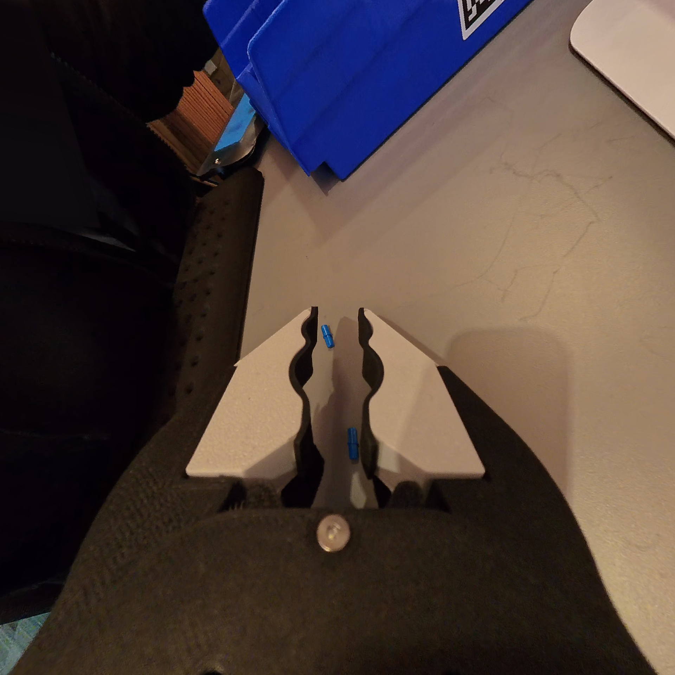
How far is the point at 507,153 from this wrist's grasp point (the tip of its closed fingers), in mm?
134

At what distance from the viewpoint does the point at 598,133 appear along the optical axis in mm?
140

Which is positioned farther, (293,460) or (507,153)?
(507,153)

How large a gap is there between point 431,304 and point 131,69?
1.251 ft

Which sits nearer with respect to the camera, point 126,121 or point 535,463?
point 535,463

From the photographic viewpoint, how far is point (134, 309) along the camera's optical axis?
0.826ft

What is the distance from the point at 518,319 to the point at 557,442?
54 millimetres

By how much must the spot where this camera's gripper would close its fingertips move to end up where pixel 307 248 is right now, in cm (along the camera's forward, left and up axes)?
(7.9, 2.5, 5.8)

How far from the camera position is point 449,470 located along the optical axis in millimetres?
64

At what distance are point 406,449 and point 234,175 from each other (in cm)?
33.9

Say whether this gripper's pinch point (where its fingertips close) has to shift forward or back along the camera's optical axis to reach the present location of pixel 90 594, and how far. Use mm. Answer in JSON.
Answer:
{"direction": "back", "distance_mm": 107}

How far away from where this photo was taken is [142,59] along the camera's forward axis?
0.287 m

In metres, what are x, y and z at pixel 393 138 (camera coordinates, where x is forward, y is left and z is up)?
(0.220, -0.044, 0.154)

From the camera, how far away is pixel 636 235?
11.9 centimetres

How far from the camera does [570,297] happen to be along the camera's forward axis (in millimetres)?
124

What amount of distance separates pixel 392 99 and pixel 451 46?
47 millimetres

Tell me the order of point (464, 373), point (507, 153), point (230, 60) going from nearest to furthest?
point (464, 373) → point (507, 153) → point (230, 60)

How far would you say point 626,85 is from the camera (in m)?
0.137

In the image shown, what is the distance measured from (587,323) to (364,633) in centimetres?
13.6

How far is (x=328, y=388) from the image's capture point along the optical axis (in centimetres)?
17.6

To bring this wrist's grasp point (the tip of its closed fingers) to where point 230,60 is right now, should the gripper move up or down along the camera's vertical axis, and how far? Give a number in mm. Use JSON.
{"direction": "up", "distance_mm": 268}

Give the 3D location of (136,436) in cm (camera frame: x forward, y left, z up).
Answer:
(23.5, 16.6, -8.2)

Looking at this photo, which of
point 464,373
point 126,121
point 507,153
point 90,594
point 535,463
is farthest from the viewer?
point 126,121

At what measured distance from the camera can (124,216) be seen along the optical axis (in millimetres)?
260

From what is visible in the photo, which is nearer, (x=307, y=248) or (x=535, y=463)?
(x=535, y=463)

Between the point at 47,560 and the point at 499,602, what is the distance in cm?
30.2

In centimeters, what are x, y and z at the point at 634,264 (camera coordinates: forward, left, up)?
(11.6, -12.2, 3.0)
